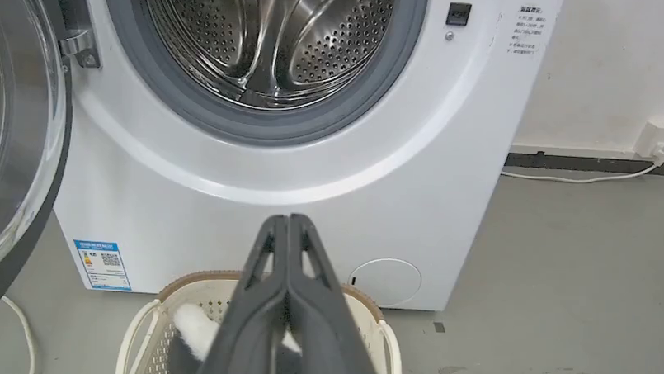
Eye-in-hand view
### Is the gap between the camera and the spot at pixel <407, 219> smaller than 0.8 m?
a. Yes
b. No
a

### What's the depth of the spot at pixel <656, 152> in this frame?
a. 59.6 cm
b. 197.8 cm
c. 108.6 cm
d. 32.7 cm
c

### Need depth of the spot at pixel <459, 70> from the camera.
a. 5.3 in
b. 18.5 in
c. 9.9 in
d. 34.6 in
b

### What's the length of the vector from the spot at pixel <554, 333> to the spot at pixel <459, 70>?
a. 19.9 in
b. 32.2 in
a

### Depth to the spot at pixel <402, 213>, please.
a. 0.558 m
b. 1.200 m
a

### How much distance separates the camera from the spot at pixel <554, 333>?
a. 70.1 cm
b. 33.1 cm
a

